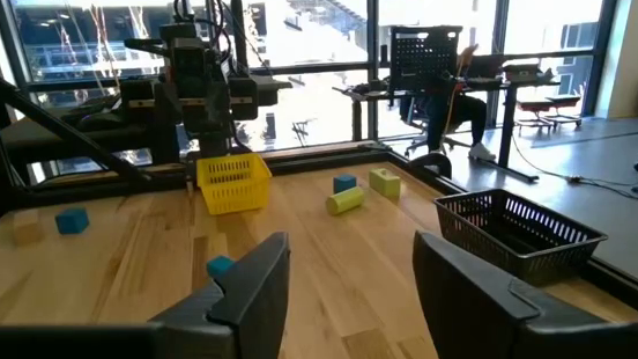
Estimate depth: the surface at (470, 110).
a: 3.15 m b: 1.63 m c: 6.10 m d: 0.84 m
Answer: a
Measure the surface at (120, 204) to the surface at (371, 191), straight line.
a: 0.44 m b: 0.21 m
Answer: a
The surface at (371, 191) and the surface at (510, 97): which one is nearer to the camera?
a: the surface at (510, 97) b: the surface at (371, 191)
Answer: b
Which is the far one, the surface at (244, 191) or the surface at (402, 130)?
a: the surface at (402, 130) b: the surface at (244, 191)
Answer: a
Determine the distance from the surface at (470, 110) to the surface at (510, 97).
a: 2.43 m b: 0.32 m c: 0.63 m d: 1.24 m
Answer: b
